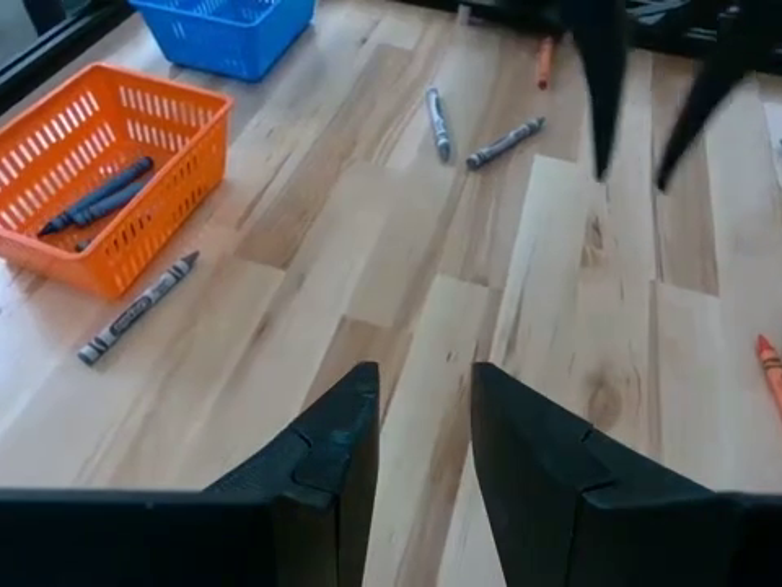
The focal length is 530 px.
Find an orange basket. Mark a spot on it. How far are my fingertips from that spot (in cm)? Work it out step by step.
Where the fingertips would meet: at (430, 390), depth ≈ 11.0 cm
Orange basket: at (119, 114), depth ≈ 37.9 cm
Forward = object depth - fingertip depth = 37.9 - 11.0 = 26.9 cm
Right of the fingertips ≈ -19.9 cm
Down from the fingertips ≈ -15.1 cm
Distance = √(forward² + right² + down²) = √(26.9² + (-19.9)² + (-15.1)²) = 36.7 cm
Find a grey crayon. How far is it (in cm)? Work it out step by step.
Pixel: (108, 336)
Edge pixels: (82, 361), (196, 252)
Span in the image = √((196 - 82)² + (361 - 252)²) = 158 px
Real span ≈ 9.0 cm
Depth = focal length × real span / span in the image = 530 × 9.0 / 158 = 30.2 cm
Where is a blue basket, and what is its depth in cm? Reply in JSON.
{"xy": [227, 38], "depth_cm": 41.8}
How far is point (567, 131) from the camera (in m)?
0.431
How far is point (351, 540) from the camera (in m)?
0.067
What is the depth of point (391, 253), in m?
0.344
